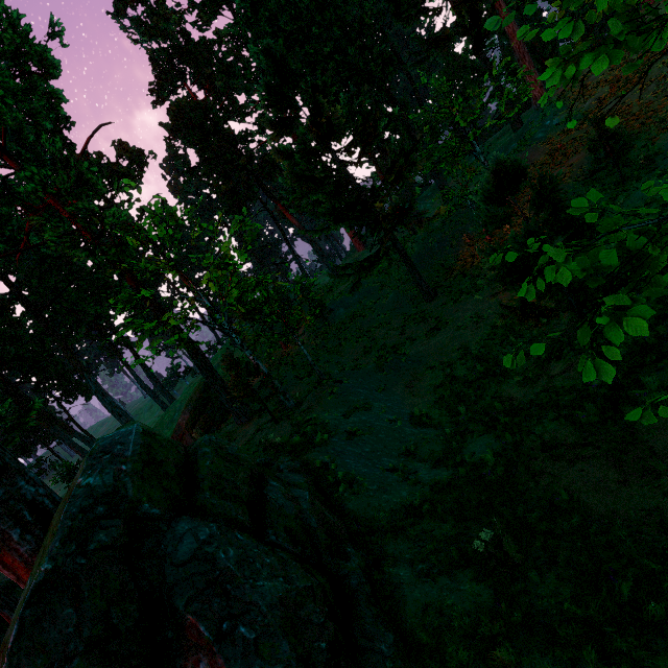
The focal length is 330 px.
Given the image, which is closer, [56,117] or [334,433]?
[334,433]

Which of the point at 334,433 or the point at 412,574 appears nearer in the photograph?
the point at 412,574

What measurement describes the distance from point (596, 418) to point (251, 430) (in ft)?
50.3

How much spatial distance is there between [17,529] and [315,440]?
6820mm

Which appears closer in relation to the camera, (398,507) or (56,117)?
(398,507)

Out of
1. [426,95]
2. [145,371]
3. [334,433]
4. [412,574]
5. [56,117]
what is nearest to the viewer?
[412,574]

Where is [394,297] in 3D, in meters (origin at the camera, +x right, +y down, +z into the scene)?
(4.62, -2.77, 25.73)

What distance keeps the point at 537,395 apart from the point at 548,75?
867 cm

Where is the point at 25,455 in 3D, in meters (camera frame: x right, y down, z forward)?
(-52.20, 20.58, 56.53)

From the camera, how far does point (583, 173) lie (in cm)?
1936

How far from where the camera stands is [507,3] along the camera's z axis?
98.0 feet

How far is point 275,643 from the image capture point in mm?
3641

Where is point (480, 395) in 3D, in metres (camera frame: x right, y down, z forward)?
(5.25, 2.19, 11.96)

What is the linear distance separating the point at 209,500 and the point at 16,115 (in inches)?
732

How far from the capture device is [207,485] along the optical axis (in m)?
5.77

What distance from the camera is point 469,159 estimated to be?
1714 inches

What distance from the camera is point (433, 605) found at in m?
4.80

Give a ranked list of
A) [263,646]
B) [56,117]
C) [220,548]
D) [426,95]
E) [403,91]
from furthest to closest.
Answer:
[426,95] → [403,91] → [56,117] → [220,548] → [263,646]

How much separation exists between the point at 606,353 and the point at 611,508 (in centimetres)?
492

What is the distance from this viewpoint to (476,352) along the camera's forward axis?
14.3 metres

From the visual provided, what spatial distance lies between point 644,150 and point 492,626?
2248cm

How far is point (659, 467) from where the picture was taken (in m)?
5.71

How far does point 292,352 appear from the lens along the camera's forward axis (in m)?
27.1
